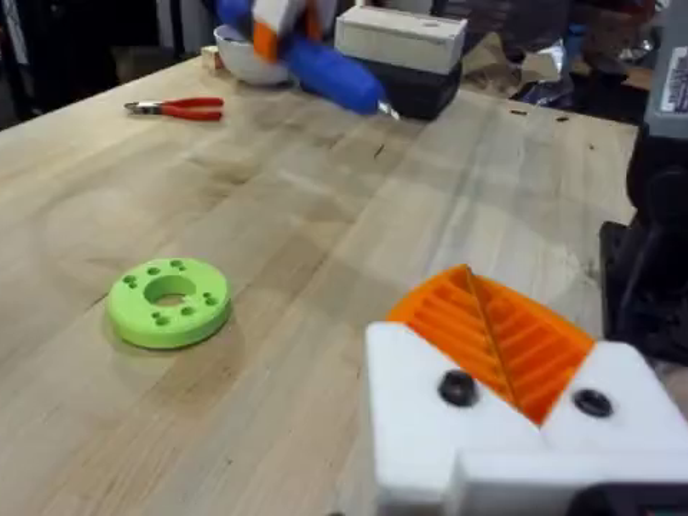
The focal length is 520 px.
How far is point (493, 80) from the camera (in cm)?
102.4
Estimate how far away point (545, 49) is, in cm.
110.3
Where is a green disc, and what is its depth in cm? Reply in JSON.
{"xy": [168, 303], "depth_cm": 40.7}
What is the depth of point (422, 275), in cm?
47.5
